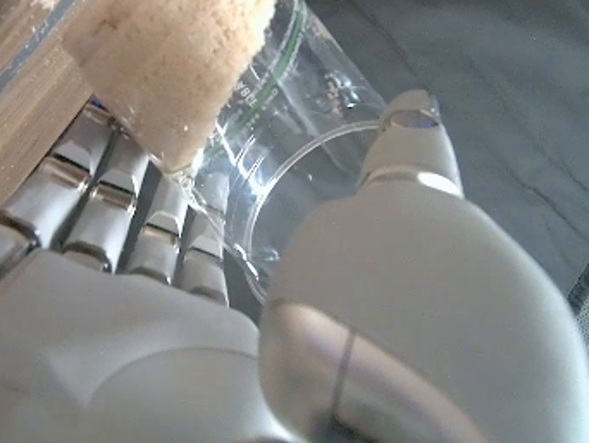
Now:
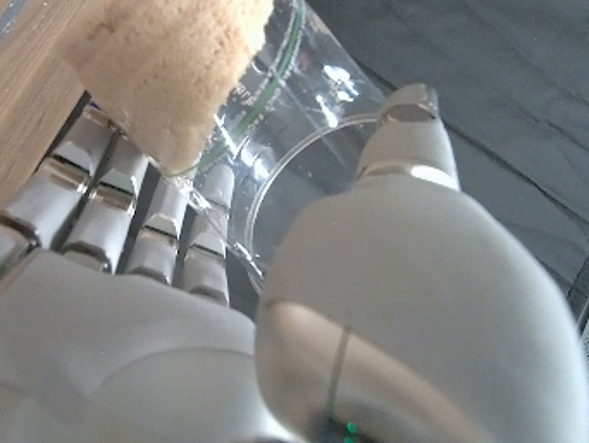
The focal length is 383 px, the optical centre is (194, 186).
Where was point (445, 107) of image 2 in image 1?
hidden
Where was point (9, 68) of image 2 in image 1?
[13, 103]
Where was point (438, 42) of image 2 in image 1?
[443, 98]
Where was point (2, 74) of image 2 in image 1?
[5, 111]
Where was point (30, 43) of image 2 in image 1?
[39, 77]
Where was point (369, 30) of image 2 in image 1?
[379, 77]
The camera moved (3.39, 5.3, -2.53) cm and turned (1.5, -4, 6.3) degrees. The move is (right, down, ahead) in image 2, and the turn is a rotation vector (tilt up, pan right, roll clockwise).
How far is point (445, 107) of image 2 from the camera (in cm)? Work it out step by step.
Same point in image 1: hidden, so can't triangulate
Estimated depth ≈ 61.7 cm
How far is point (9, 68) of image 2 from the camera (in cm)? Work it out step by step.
Same point in image 1: (13, 103)
Lens distortion: small, but non-square pixels can throw off triangulation
Estimated depth ≈ 30.1 cm
